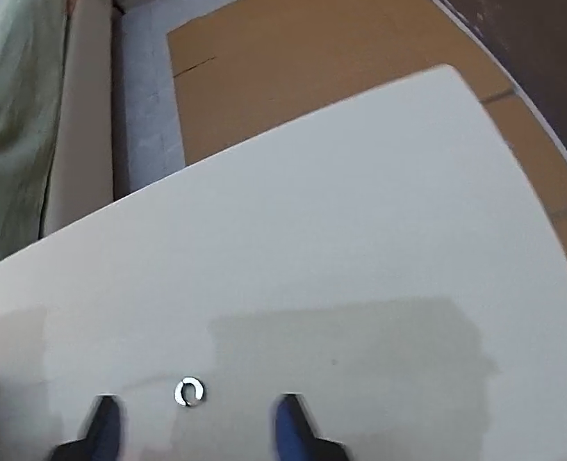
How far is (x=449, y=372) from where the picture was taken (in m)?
0.143

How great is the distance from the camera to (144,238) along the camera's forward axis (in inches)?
8.75

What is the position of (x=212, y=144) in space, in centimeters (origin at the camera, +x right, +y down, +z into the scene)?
(-14.1, -18.0, 87.5)

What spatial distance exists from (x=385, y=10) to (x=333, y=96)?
0.306 m

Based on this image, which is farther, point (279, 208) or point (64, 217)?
point (64, 217)

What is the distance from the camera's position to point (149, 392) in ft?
0.588

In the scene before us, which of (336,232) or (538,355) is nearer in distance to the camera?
(538,355)

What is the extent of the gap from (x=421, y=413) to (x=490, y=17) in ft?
2.664

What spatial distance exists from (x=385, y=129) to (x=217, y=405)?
0.148 metres

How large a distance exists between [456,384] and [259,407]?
0.258 feet

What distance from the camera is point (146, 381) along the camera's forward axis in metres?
0.182

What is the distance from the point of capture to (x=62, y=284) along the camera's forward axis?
229 mm

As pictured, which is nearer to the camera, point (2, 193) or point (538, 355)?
point (538, 355)

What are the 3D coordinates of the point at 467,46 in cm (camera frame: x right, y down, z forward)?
(39.8, -39.0, 78.0)

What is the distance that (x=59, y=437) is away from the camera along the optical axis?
0.182 metres

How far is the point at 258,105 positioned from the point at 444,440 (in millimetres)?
828

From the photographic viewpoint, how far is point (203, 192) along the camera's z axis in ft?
0.725

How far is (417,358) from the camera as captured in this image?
15.0 cm

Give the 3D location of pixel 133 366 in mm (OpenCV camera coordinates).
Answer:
(-71, 65, 188)

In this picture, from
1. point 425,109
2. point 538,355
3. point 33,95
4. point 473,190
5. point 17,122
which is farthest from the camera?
point 33,95

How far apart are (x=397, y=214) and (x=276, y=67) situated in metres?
0.825

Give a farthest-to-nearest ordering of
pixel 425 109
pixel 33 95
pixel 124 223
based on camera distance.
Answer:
pixel 33 95 > pixel 124 223 > pixel 425 109

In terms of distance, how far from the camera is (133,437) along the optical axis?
0.170 meters
